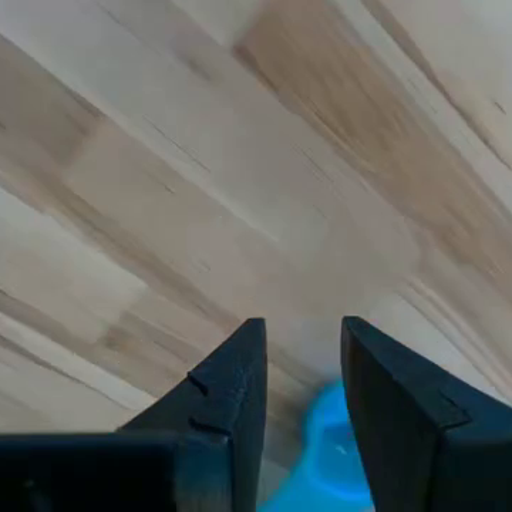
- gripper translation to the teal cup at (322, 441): right: 1.5 cm, down: 9.3 cm and forward: 6.7 cm
